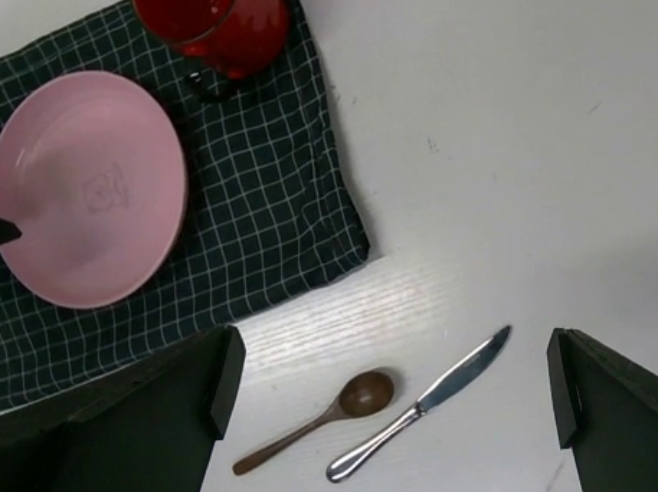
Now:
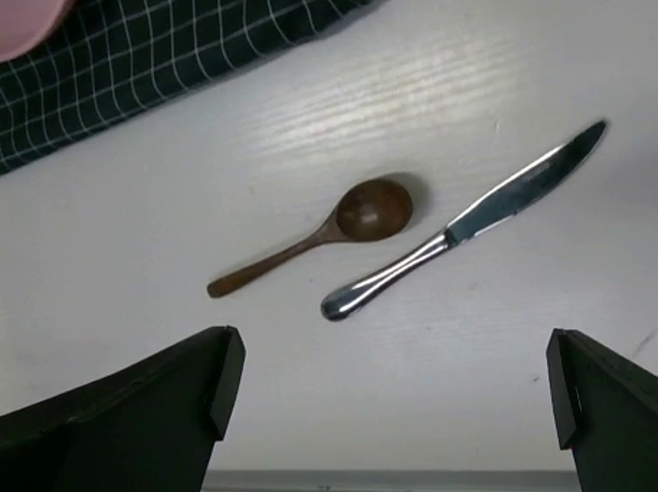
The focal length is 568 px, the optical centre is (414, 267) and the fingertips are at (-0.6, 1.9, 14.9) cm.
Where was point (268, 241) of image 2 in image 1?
[286, 424]
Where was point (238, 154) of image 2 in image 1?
[265, 362]
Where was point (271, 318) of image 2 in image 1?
[286, 487]
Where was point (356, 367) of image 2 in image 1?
out of view
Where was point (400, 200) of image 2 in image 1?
[386, 384]
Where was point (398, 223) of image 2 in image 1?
[384, 401]
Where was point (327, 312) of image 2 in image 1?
[331, 476]
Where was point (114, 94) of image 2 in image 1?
[178, 325]
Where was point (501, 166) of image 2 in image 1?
[449, 358]
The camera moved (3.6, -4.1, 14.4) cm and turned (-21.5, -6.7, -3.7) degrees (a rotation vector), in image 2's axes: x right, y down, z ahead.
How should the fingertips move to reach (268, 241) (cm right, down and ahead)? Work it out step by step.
In image 1: (286, 424)
Lens distortion: small
Without the rotation = (286, 424) rotated by (21.5, 6.7, 3.7) degrees = (355, 200)
Shift in x = 355 - 268 = 87 px
Pixels from centre = 355 - 414 = -59 px
Depth = (focal length · move right - pixels from centre · move ahead) / shift = (568 · 3.6 - (-59) · 14.4) / 87 = (2044.8 - (-849.6)) / 87 = 2894.4 / 87 = 33.3 cm
Right of the camera = (x - centre x) · depth / focal length = (268 - 414) · 33.3 / 568 = -8.6 cm
Down from the camera = (y - centre y) · depth / focal length = (241 - 267) · 33.3 / 568 = -1.5 cm
Offset = (right, down, depth) - fingertips = (-8.6, -1.5, 33.3) - (-0.6, 1.9, 14.9) = (-8.0, -3.4, 18.4) cm
Is that point where the fingertips would close? no
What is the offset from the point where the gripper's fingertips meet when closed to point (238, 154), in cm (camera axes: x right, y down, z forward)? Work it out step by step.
In image 1: (265, 362)
Lens distortion: small
Without the rotation = (265, 362) rotated by (21.5, 6.7, 3.7) degrees = (335, 139)
Shift in x = 335 - 238 = 97 px
Pixels from centre = 335 - 414 = -79 px
Depth = (focal length · move right - pixels from centre · move ahead) / shift = (568 · 3.6 - (-79) · 14.4) / 97 = (2044.8 - (-1137.6)) / 97 = 3182.4 / 97 = 32.8 cm
Right of the camera ≈ -10.3 cm
Down from the camera ≈ -6.6 cm
Offset = (right, down, depth) - fingertips = (-10.3, -6.6, 32.8) - (-0.6, 1.9, 14.9) = (-9.7, -8.5, 17.9) cm
Is that point where the fingertips would close? no
